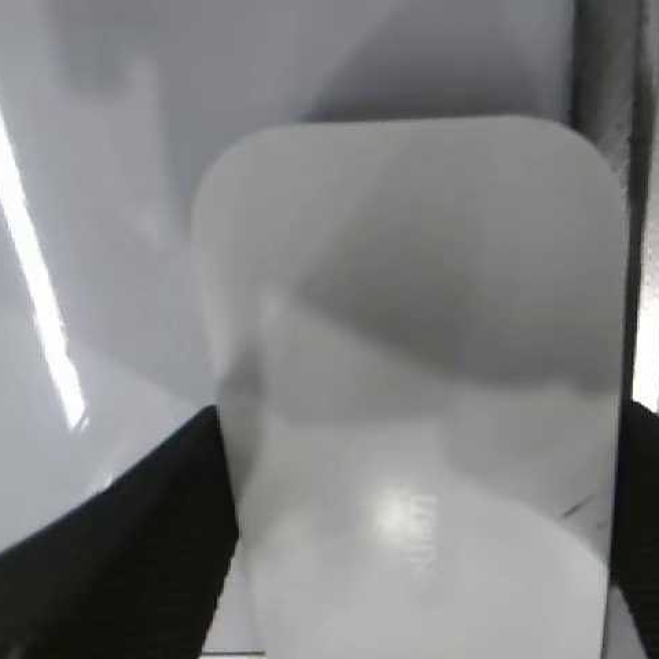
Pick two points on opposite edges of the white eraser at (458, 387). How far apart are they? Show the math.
True span ≈ 6.0 cm
Edge pixels: (224, 387), (617, 387)
Apparent span = 617 - 224 = 393 px
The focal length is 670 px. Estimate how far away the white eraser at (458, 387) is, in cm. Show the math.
Depth = focal length * true span / apparent span = 670 * 6.0 / 393 = 10.2 cm
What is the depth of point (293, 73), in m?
0.12
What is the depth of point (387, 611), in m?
0.12
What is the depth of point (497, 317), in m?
0.10
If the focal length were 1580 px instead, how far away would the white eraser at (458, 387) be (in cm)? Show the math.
Depth = focal length * true span / apparent span = 1580 * 6.0 / 393 = 24.1 cm
